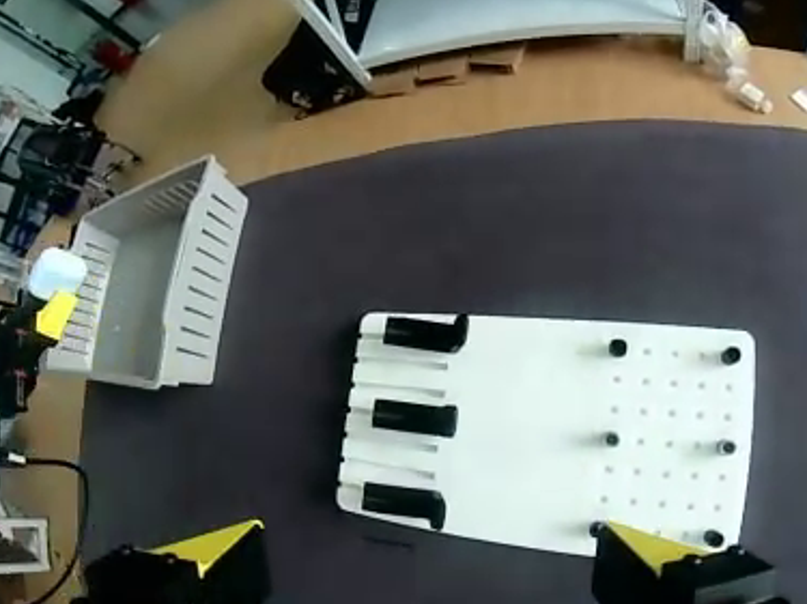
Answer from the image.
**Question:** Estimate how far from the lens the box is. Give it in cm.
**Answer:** ~35.9cm.

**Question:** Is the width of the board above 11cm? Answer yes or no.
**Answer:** Yes.

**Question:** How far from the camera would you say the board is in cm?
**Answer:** ~30.1cm.

